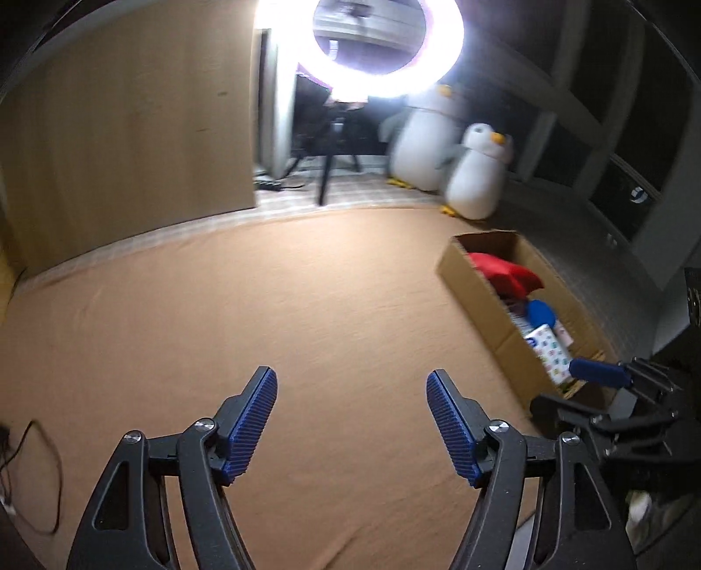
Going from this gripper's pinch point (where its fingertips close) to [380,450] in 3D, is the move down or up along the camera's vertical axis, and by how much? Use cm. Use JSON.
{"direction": "down", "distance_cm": 11.0}

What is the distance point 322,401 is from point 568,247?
0.77m

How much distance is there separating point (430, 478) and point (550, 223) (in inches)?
31.55

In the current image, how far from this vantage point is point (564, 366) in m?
0.24

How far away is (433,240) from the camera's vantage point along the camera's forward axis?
1.468ft

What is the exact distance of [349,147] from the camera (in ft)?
1.73

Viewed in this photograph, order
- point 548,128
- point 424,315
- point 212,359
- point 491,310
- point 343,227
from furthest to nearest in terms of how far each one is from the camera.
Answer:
point 548,128 → point 343,227 → point 424,315 → point 491,310 → point 212,359

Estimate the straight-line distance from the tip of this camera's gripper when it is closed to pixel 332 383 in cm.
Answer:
14.4

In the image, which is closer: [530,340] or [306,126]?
[530,340]

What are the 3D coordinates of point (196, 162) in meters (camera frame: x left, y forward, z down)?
(0.251, 0.342, -0.219)

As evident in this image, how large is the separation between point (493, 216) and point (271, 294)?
54.0cm

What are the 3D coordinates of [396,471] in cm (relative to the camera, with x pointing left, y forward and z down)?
(-4.2, 21.3, 16.3)

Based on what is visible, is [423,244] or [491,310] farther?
[423,244]

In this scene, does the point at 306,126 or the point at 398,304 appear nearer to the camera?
the point at 398,304

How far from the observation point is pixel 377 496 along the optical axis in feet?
0.64

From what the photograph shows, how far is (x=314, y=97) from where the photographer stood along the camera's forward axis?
41.8cm

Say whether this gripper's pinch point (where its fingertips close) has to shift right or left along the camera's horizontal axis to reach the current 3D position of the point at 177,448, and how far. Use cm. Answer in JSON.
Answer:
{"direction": "left", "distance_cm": 4.9}

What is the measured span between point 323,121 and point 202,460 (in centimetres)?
53.4

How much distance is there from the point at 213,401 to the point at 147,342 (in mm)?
119

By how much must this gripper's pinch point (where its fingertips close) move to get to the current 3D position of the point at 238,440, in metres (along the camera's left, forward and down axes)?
(0.034, -0.062, 0.009)

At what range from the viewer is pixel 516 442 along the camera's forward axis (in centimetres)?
6.1

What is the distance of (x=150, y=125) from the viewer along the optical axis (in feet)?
0.86

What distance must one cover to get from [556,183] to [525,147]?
1.440 feet

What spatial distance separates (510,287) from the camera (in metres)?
0.31

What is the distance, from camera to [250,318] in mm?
298

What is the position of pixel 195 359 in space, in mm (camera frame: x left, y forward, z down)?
(169, 252, 67)

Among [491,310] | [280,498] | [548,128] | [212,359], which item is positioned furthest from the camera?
[548,128]
